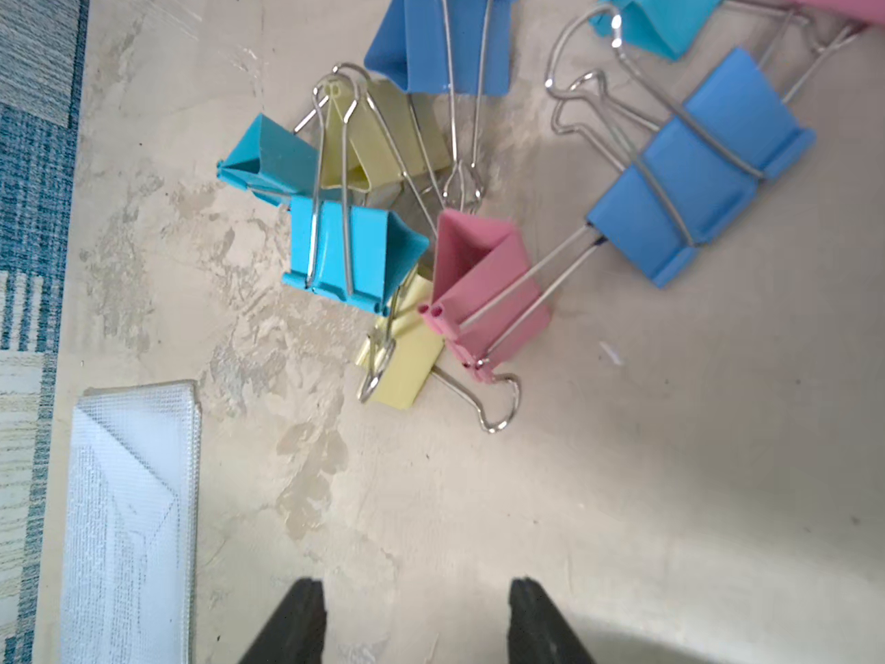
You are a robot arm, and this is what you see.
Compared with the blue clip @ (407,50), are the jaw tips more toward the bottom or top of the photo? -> bottom
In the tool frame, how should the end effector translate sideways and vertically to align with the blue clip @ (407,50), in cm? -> 0.4 left, 10.1 up
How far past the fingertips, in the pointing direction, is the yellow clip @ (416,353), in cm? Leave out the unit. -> 9.8
